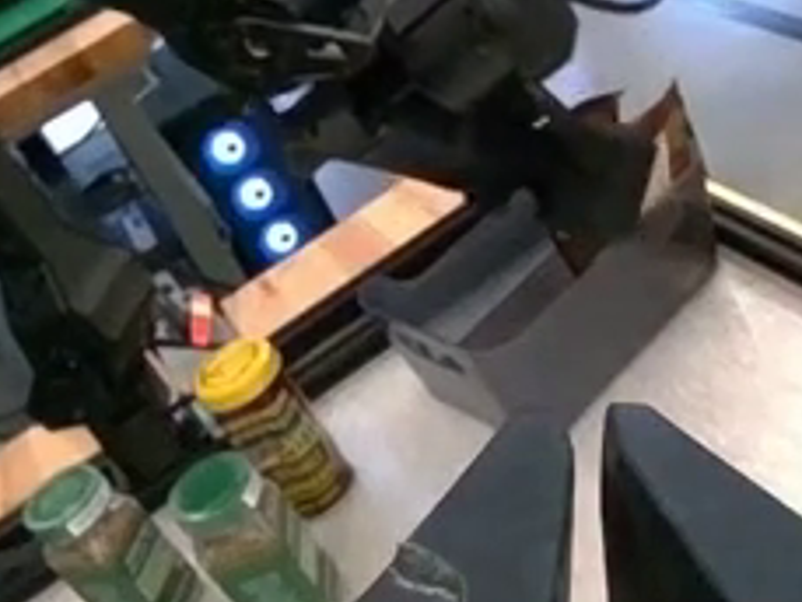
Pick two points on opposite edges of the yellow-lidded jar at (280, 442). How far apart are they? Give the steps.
Physical span ≈ 11.2 cm
Edges: (221, 348), (321, 508)
Apparent span = sqrt((321 - 221)^2 + (508 - 348)^2) = 189 px
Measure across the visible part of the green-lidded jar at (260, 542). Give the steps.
Physical span ≈ 4.9 cm
Edges: (217, 579), (295, 513)
Apparent span = sqrt((295 - 217)^2 + (579 - 513)^2) = 102 px
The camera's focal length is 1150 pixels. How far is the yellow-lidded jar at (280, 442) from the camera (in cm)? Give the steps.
Distance = focal length * physical span / apparent span = 1150 * 11.2 / 189 = 68.1 cm
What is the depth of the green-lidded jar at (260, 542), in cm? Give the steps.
Distance = focal length * physical span / apparent span = 1150 * 4.9 / 102 = 55.2 cm
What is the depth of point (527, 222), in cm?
77.2
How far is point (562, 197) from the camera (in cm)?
60.5
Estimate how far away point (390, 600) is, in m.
0.067
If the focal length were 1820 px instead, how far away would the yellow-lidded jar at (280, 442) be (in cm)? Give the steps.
Distance = focal length * physical span / apparent span = 1820 * 11.2 / 189 = 107.9 cm
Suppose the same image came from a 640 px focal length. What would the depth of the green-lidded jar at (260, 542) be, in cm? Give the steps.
Distance = focal length * physical span / apparent span = 640 * 4.9 / 102 = 30.7 cm
